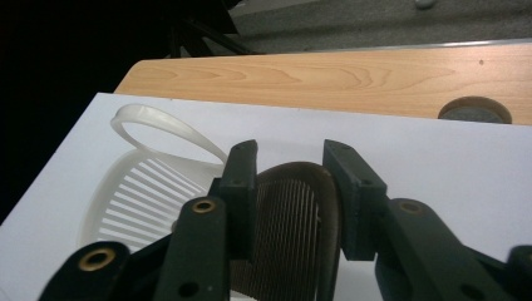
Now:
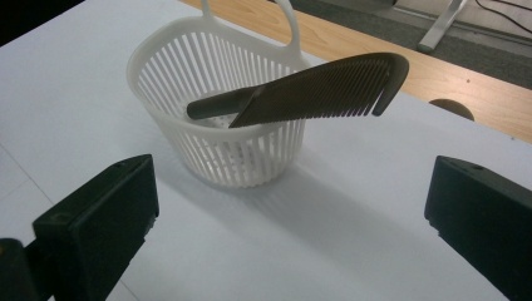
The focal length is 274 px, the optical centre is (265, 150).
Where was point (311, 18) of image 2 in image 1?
[277, 57]
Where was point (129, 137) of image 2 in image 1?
hidden
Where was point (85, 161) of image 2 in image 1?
out of view
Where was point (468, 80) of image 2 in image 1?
[481, 61]
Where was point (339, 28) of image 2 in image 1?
[308, 56]
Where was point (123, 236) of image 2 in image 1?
on the gripper
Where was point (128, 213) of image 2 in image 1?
on the gripper
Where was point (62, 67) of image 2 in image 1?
[63, 210]
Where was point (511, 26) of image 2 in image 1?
out of view
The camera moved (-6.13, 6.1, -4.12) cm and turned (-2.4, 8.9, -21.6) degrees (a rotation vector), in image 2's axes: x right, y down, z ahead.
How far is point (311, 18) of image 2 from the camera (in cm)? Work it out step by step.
Match in image 1: (277, 57)
Lens distortion: small
Corrected for the turn = (277, 57) rotated by (2.4, -8.9, 21.6) degrees = (271, 48)
Shift in x = 271 - 311 = -40 px
Pixels from centre = 271 - 265 = 6 px
Depth = (focal length · move right - pixels from centre · move ahead) / shift = (274 · (-6.13) - 6 · (-4.12)) / (-40) = (-1679.62 - (-24.72)) / (-40) = -1654.9 / (-40) = 41.4 cm
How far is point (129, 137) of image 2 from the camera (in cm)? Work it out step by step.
Match in image 1: hidden, so can't triangulate
Depth by eye ≈ 28.5 cm
